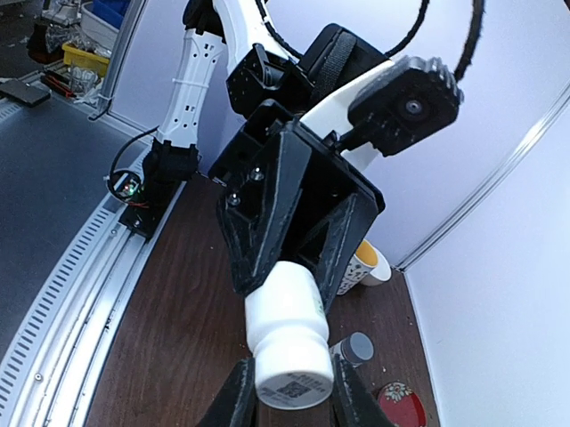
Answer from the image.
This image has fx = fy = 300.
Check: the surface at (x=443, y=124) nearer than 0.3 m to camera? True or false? true
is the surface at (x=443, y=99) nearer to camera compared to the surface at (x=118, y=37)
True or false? true
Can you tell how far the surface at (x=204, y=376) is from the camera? about 0.386 m
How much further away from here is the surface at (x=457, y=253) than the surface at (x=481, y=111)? about 0.145 m
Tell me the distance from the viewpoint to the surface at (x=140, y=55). about 0.578 m
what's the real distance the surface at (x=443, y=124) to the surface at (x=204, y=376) about 0.432 m
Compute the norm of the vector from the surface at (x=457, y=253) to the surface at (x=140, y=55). about 0.992 m
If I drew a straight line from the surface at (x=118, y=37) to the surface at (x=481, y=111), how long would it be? about 0.902 m
